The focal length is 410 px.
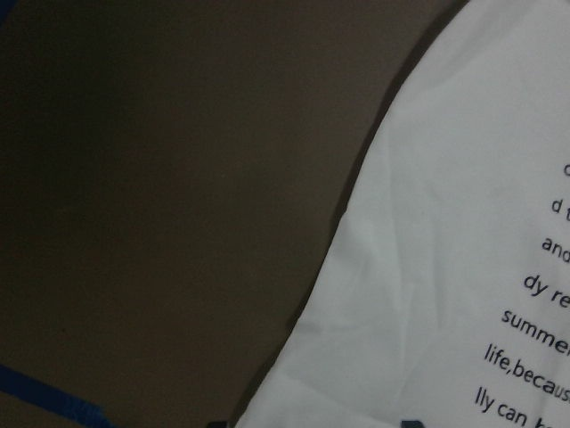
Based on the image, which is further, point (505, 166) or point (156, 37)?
point (505, 166)

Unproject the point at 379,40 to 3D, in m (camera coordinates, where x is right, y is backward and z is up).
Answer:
(0.047, -0.206, 0.088)

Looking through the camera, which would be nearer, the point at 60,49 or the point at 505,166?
the point at 60,49

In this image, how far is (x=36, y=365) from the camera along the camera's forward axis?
17.4 cm

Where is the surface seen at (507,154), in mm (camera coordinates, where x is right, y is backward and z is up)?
(117, -218, 32)

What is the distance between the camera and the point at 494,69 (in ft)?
0.718

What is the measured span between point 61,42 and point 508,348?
0.260 meters

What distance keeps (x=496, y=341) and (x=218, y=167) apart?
0.167 meters

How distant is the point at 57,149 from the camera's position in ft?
0.580

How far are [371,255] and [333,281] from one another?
0.023 meters

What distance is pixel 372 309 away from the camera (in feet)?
0.665

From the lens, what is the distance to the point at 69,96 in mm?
178

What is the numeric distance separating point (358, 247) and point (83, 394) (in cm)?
13.9

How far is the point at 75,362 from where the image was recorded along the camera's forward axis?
177 mm

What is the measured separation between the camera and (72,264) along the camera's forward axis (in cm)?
17.7

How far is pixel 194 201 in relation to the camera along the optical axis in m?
0.188

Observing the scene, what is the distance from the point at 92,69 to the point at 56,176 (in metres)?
0.049

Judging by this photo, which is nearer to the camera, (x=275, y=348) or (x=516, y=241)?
(x=275, y=348)

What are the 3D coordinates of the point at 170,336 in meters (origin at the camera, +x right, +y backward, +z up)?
(-0.051, -0.185, -0.054)

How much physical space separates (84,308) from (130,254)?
1.17 inches

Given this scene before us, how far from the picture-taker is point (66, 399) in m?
0.176
